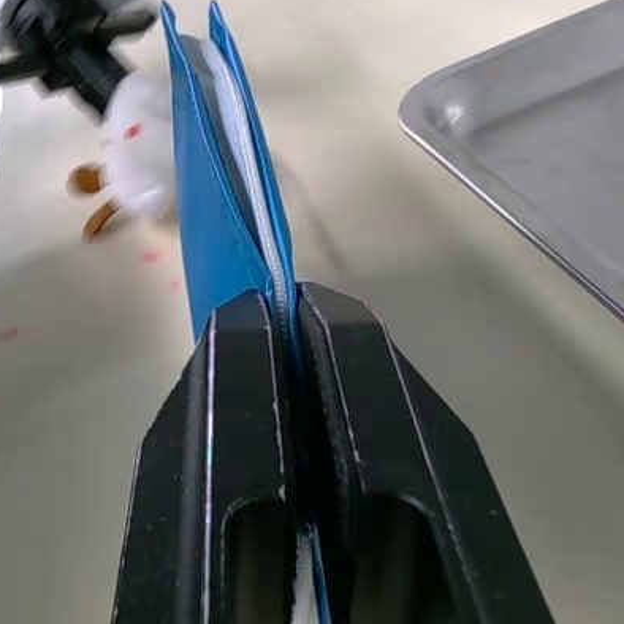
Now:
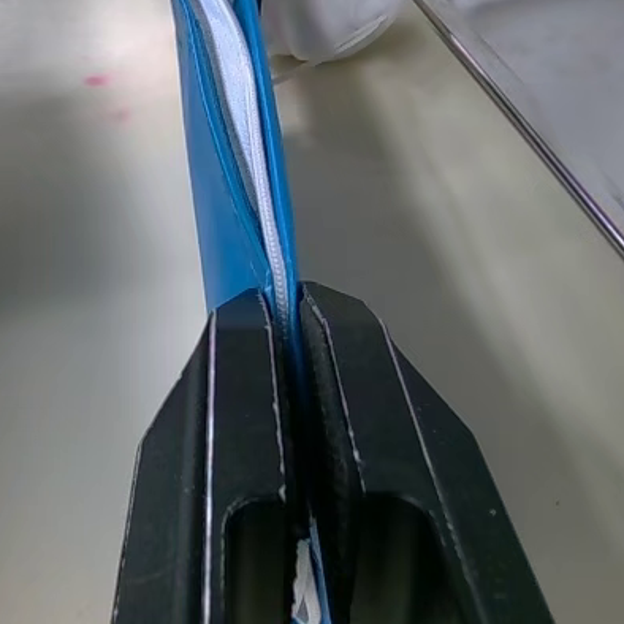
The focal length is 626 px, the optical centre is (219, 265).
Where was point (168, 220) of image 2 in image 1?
hidden
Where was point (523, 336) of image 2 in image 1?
[567, 431]
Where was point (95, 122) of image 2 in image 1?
[152, 293]
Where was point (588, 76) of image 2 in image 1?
[588, 174]
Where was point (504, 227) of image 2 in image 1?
[532, 328]
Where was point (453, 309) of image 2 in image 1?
[495, 415]
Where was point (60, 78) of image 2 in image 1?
[119, 259]
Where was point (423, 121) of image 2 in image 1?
[441, 242]
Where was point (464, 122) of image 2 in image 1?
[479, 237]
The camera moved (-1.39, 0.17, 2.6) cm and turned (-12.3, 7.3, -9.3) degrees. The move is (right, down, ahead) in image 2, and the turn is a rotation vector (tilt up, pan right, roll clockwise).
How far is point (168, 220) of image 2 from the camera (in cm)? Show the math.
In image 1: hidden, so can't triangulate
Depth ≈ 21.5 cm
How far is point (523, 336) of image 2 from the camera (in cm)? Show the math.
In image 1: (567, 431)
Lens distortion: small
Without the rotation = (567, 431) rotated by (12.3, -7.3, 9.3) degrees = (441, 330)
Disparity in x = 441 − 523 = -82 px
Pixels from centre = 441 − 219 = 222 px
Depth = (focal length × move right − pixels from centre × move ahead) / disparity = (626 × (-1.39) − 222 × 2.6) / (-82) = (-870.14 − 577.2) / (-82) = -1447.34 / (-82) = 17.7 cm
